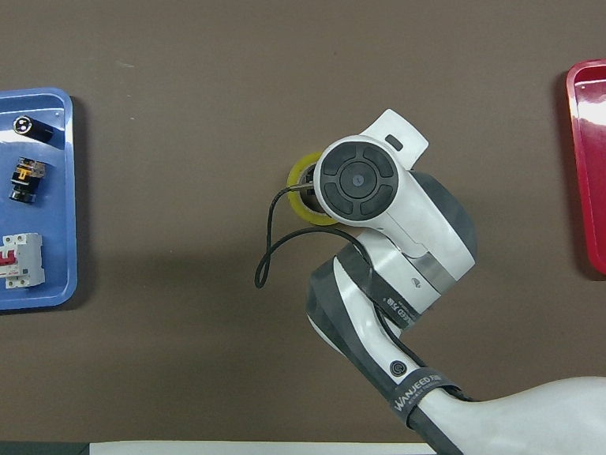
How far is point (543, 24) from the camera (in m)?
0.88
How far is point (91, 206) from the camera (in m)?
0.84
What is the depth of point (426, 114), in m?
0.87
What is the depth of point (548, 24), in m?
0.88
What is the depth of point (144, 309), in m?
0.84
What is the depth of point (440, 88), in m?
0.87
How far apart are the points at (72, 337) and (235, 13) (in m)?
0.56
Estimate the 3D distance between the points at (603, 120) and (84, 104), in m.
0.82
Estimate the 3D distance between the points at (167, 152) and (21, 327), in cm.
34.1
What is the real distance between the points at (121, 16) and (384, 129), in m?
0.53
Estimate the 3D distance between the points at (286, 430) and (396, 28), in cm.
65.2
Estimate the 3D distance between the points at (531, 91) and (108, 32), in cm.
69.3
